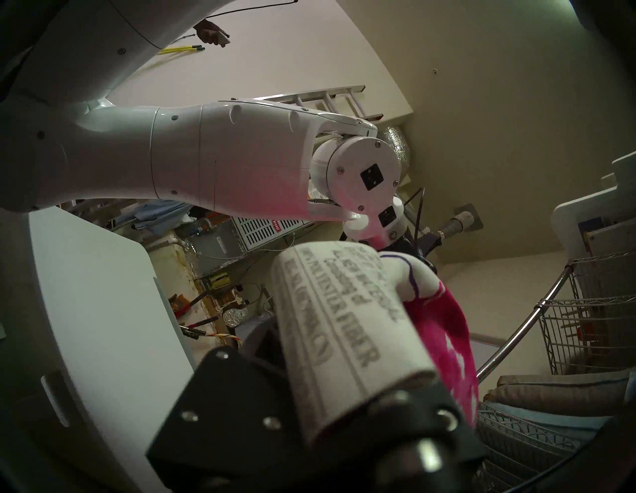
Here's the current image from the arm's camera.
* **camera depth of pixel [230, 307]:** 206 centimetres
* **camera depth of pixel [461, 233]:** 260 centimetres
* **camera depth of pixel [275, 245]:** 207 centimetres
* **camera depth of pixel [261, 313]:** 222 centimetres
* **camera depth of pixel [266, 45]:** 206 centimetres
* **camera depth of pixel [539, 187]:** 166 centimetres
